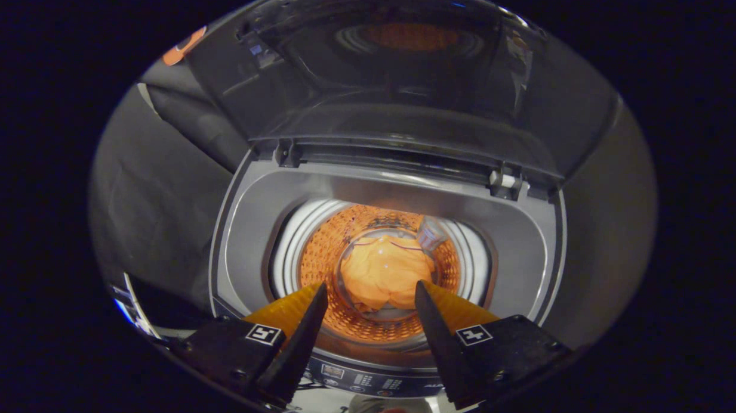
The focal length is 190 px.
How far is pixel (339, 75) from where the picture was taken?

Around 0.109 meters.

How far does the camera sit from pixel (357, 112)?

Around 0.143 meters.

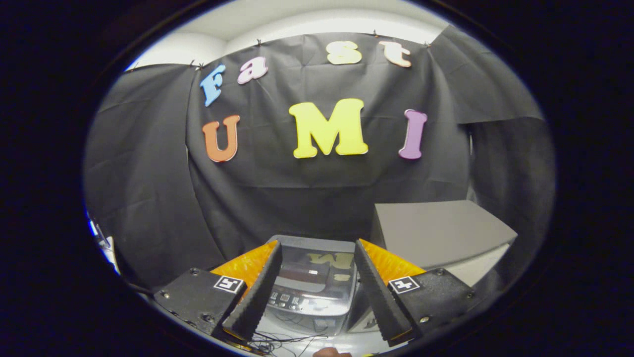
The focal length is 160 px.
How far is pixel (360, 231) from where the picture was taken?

Around 0.645 meters.

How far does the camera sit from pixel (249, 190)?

Around 0.667 meters.

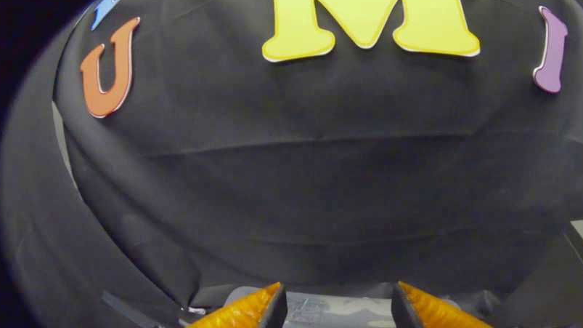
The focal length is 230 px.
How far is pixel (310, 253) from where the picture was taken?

Around 0.458 meters.

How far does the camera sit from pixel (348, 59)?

Around 0.273 meters.

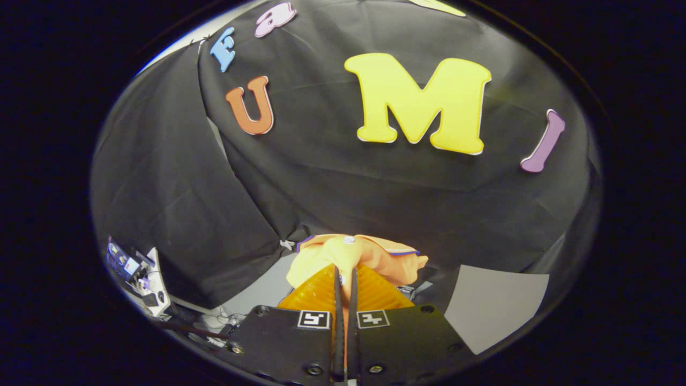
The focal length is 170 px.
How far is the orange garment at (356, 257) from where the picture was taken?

Around 0.136 meters.

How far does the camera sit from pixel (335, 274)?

Around 0.114 meters.

